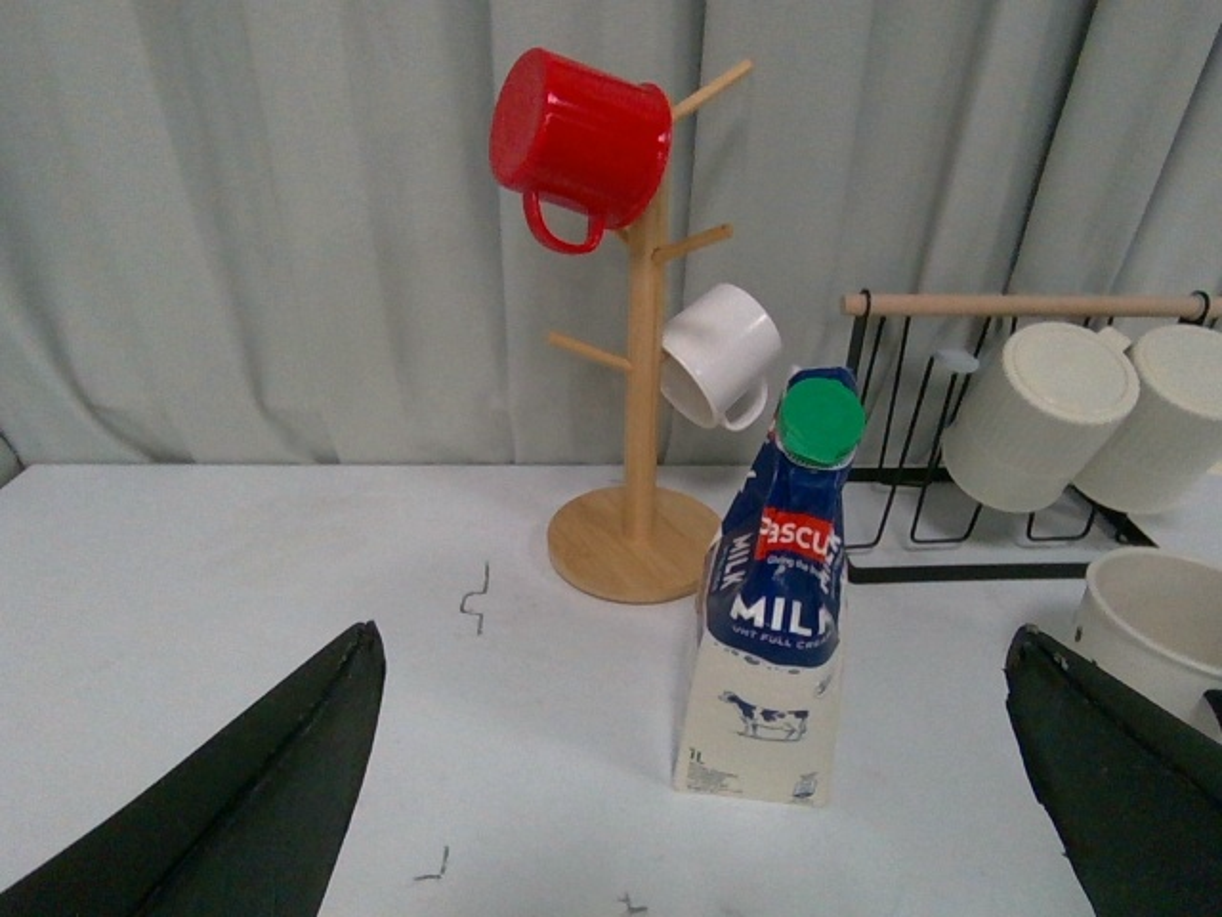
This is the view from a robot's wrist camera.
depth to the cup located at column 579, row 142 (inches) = 14.0
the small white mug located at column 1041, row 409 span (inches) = 5.0
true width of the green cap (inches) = 1.2
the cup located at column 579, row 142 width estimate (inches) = 3.5
